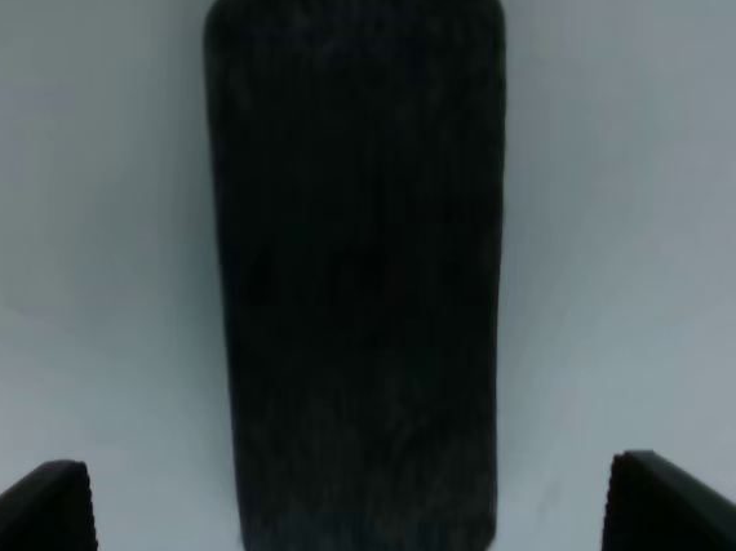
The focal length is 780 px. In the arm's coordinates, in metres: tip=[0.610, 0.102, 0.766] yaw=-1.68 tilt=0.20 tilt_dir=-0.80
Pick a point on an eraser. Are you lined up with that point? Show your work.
Eraser: at (355, 272)
Spot straight below the gripper: (328, 412)
Error right in the picture ≈ 0.005 m
Error up in the picture ≈ 0.028 m
Picture right, in the arm's axes = (cos(yaw), sin(yaw)) = (cos(-1.68), sin(-1.68)) = (-0.109, -0.994)
Picture up, in the arm's axes = (-sin(yaw), cos(yaw)) = (0.994, -0.109)
Move = error right × picture right + error up × picture up = 0.005 × (-0.109, -0.994) + 0.028 × (0.994, -0.109) = (0.027, -0.008) m
Target = tip + move = (0.610, 0.102) + (0.027, -0.008) = (0.637, 0.094) m
Length of the move = √(0.027² + (-0.008)²) = 0.028 m
Lined up (within 0.02 m)? 0.028 ≥ 0.02, so no
